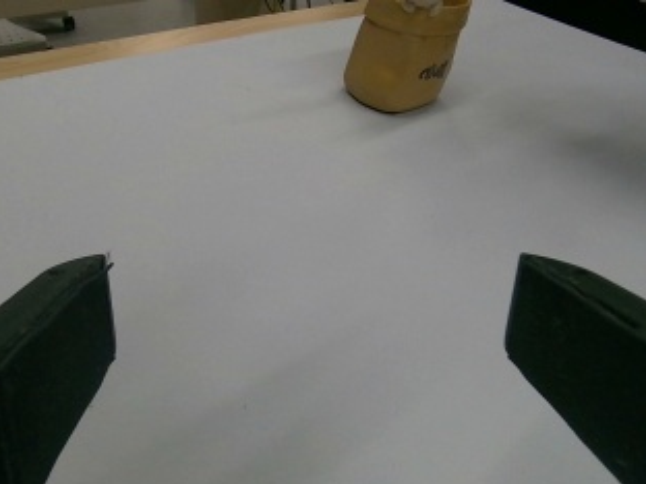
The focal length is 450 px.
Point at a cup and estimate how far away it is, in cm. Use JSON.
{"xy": [402, 63], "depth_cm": 32.2}
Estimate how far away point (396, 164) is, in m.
0.302
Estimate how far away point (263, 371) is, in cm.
18.6
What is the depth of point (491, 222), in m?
0.265
